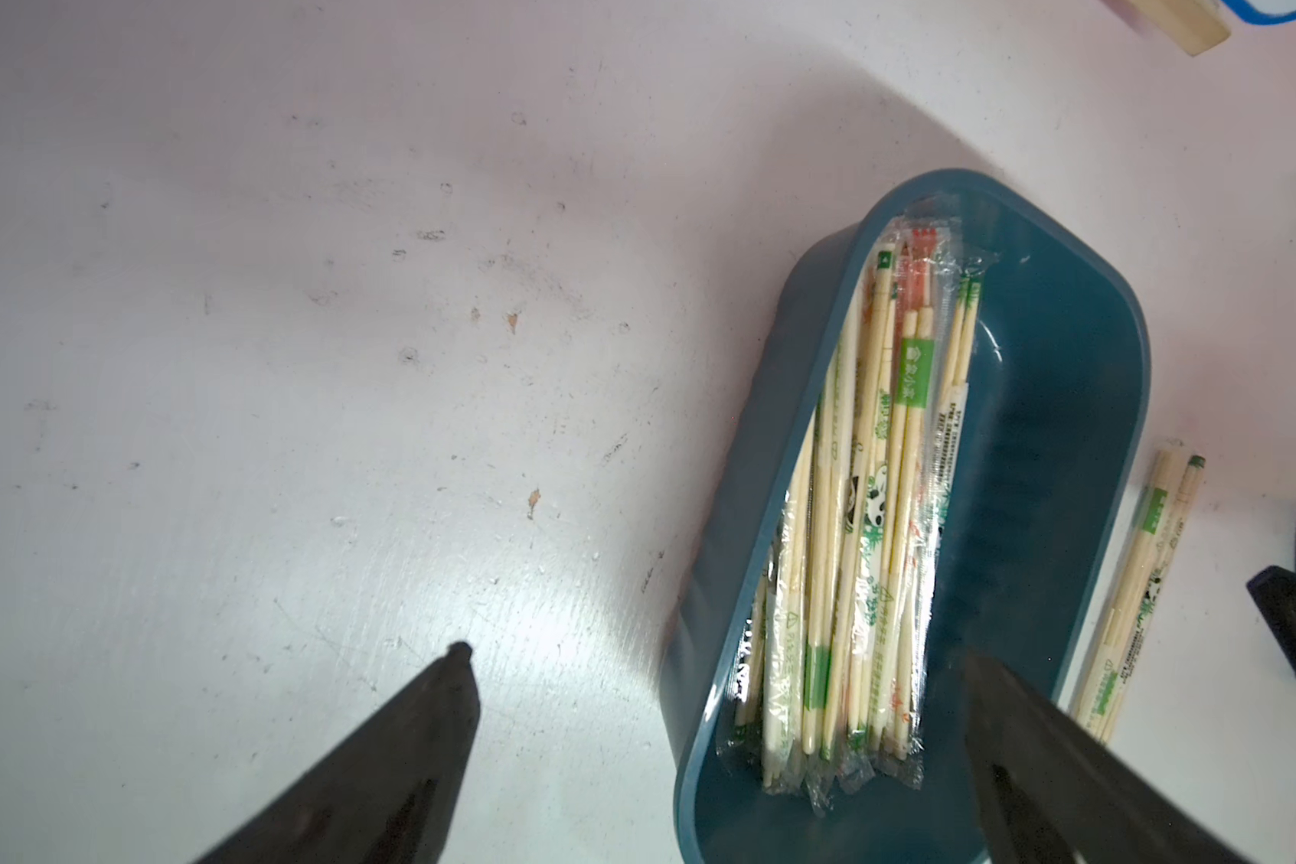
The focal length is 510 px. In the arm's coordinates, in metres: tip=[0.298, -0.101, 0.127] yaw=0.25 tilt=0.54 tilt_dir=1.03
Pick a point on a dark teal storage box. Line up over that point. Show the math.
Dark teal storage box: pixel (1059, 371)
Where the gripper would land: (597, 509)
Gap right in the image ≈ 0.215 m
Gap up in the image ≈ 0.046 m
Image right, in the arm's axes = (cos(yaw), sin(yaw)) = (cos(0.25), sin(0.25)) = (0.969, 0.247)
Image up, in the arm's axes = (-sin(yaw), cos(yaw)) = (-0.247, 0.969)
Move = gap right × image right + gap up × image up = 0.215 × (0.969, 0.247) + 0.046 × (-0.247, 0.969) = (0.197, 0.098) m
New position = tip + move = (0.298, -0.101) + (0.197, 0.098) = (0.495, -0.003) m
Length of the move = √(0.197² + 0.098²) = 0.220 m
Lined up before the move (within 0.02 m)? 0.220 ≥ 0.02, so no
